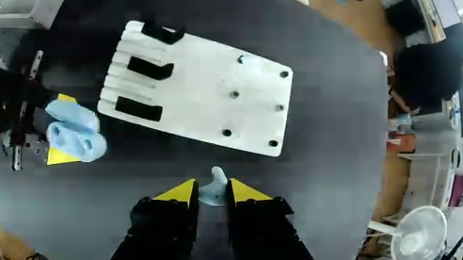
Prompt: Confirm or deny: the board is wider than 7 cm.
Response: Yes

Prompt: depth check: the case vs the board, which is farther
Reply in plain English.
Response: Between the case and the board, the greater distance from the camera belongs to the board.

